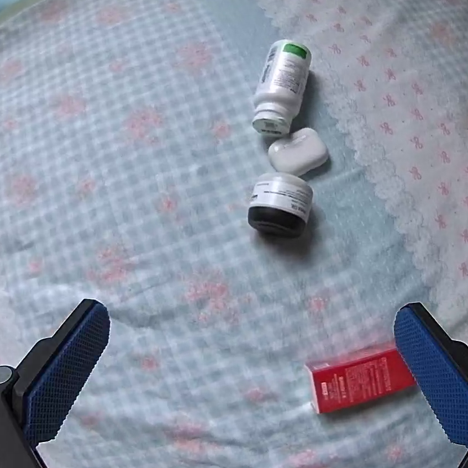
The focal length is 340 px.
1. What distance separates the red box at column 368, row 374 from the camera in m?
0.262
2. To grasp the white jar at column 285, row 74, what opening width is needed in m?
0.046
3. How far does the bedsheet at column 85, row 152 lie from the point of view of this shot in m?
0.354
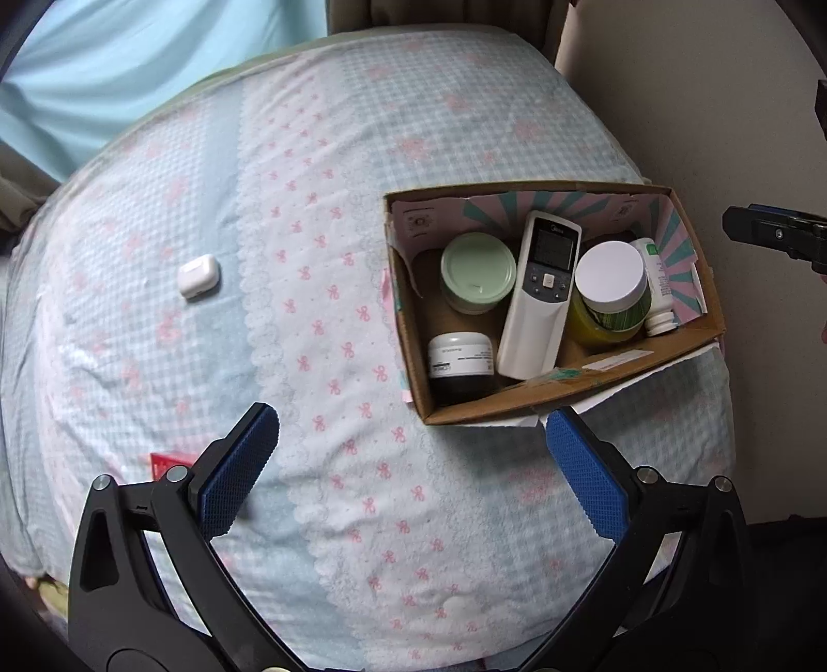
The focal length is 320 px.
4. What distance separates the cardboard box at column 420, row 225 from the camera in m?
0.278
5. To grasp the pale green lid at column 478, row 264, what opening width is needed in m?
0.070
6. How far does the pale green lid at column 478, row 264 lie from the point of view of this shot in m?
0.280
